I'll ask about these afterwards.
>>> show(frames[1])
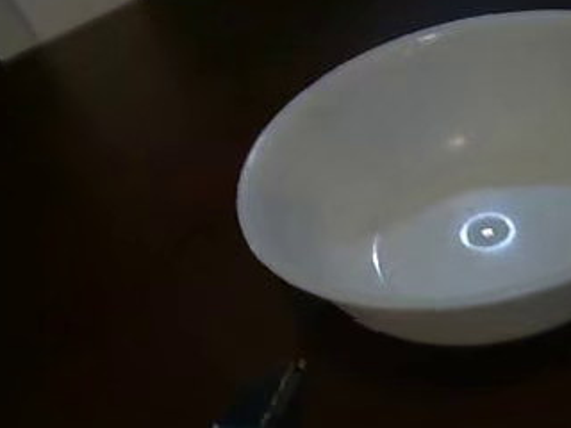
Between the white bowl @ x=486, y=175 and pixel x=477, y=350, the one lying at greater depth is the white bowl @ x=486, y=175.
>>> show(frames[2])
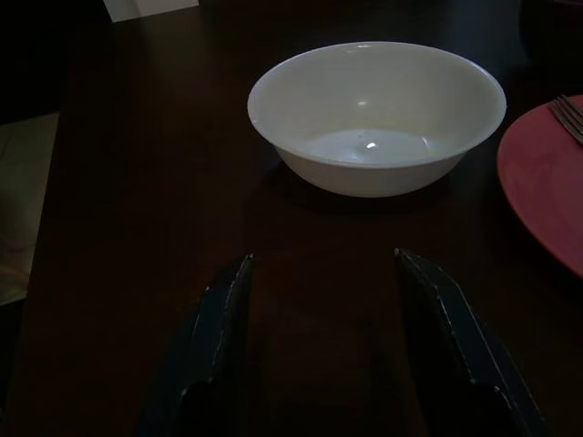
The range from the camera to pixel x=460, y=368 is 68 mm.
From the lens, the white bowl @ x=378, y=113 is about 279 mm away.
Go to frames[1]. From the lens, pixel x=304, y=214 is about 255 mm away.
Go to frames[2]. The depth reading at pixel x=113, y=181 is 278 mm.
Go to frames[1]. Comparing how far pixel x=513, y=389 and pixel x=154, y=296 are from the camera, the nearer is pixel x=513, y=389.
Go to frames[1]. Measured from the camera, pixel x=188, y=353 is 272 mm away.
